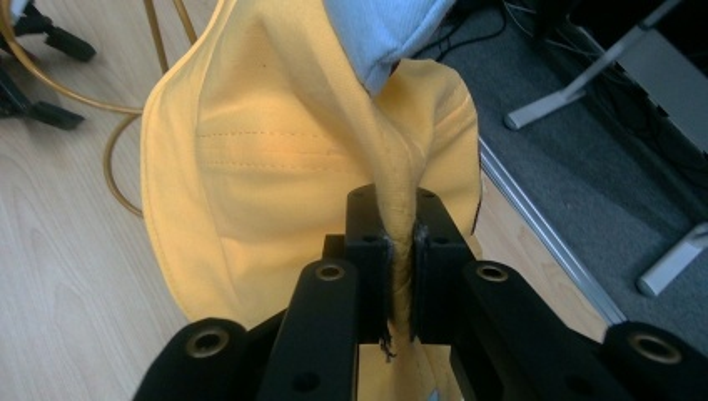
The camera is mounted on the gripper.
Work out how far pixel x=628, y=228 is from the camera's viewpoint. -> 1368 mm.
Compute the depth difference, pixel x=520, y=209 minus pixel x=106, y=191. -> 906 mm.
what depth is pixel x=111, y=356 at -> 308 mm.
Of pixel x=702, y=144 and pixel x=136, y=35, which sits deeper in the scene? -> Pixel x=702, y=144.
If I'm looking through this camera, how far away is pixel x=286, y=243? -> 149 mm.
